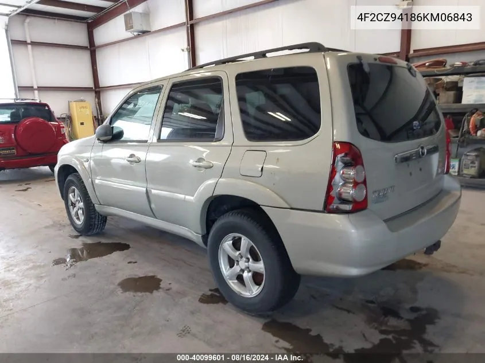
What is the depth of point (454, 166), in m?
6.047
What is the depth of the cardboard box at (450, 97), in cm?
607.8
